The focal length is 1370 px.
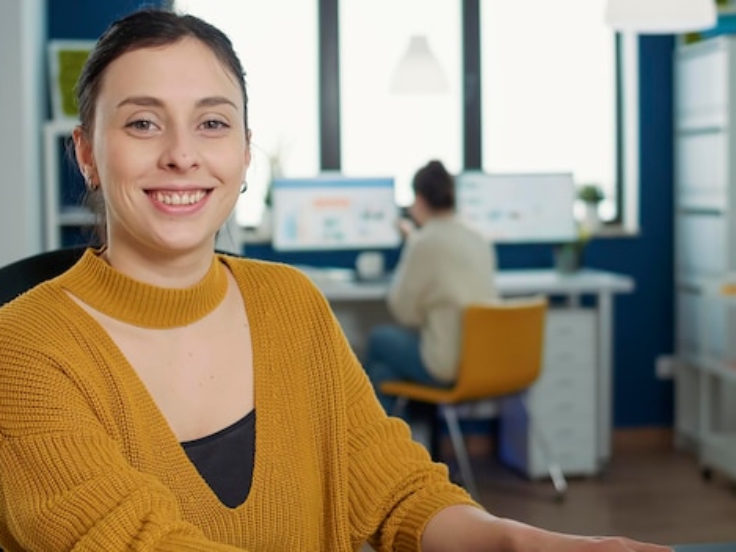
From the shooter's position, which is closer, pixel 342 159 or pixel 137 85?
pixel 137 85

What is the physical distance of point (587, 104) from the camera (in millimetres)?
6001

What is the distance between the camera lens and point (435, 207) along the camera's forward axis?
183 inches

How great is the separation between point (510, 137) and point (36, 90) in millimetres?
2096

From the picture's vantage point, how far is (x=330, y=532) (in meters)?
1.45

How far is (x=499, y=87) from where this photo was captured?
591 cm

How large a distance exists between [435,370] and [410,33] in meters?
1.84

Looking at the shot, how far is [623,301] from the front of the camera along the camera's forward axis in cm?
593

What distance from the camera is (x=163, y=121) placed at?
1.32m

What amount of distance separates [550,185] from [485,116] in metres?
0.47

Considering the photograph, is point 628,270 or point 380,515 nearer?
point 380,515

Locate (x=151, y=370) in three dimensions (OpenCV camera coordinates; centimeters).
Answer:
(-21, 9, 135)

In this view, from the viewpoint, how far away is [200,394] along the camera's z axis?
137cm

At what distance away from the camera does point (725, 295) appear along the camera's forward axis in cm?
511

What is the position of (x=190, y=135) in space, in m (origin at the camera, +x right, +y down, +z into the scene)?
(-0.17, -0.14, 1.33)

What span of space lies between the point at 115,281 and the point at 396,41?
4.59 metres

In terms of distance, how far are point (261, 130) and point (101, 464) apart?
4556 millimetres

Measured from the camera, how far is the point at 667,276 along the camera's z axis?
597 cm

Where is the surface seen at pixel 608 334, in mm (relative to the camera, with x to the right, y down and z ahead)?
(930, 228, 5275)

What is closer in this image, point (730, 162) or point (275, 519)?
point (275, 519)

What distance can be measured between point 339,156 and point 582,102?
1.11 meters
